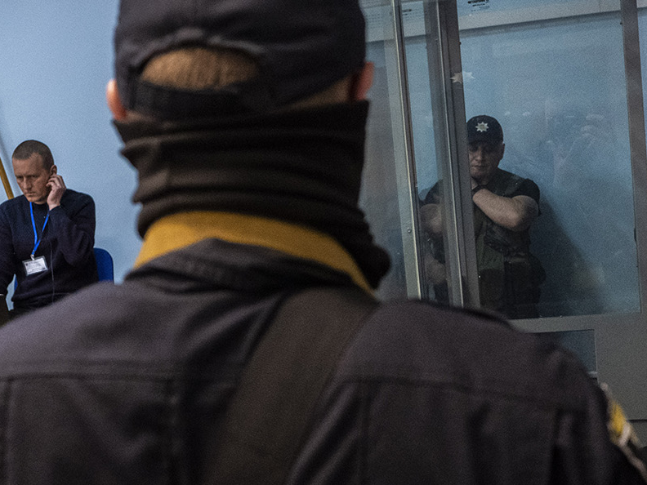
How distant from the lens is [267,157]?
2.44 feet

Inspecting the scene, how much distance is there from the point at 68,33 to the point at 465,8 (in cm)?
449

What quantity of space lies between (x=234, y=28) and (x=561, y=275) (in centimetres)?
133

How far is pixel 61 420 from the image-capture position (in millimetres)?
739

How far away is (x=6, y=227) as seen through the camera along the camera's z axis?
519 cm

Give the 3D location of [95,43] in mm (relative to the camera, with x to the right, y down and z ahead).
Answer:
(-1300, -1123, 6021)

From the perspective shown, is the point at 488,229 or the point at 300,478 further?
the point at 488,229

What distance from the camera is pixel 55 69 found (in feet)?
19.9

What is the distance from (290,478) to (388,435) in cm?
7

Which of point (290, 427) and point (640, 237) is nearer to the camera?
point (290, 427)

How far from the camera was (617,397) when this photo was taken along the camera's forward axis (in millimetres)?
1904

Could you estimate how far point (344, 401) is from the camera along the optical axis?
0.70m

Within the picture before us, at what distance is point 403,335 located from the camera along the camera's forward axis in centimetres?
71

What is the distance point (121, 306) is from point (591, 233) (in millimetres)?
1337

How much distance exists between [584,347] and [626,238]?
0.70 ft

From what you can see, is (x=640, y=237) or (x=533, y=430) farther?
(x=640, y=237)

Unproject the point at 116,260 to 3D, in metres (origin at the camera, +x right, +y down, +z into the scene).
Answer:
(-1.22, 0.12, 6.09)

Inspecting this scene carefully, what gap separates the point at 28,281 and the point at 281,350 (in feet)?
15.1

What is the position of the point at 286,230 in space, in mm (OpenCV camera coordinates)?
(-27, -8, 761)

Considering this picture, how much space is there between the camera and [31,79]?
6.10 meters

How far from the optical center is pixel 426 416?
0.69 meters
